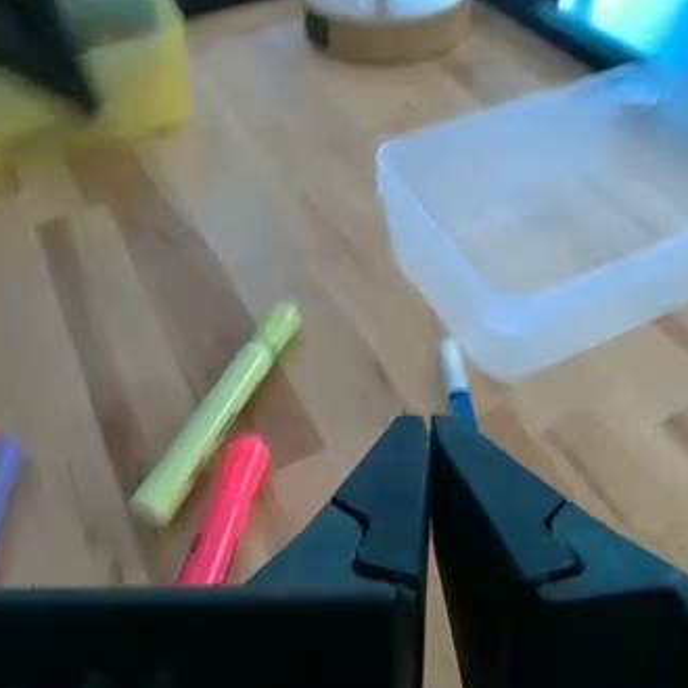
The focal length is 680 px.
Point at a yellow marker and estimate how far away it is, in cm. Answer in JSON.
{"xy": [162, 492], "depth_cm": 27.2}
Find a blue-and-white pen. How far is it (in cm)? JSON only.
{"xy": [450, 358], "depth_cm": 32.4}
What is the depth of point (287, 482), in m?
0.291
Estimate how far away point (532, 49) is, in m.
0.540
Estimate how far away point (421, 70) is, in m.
0.523
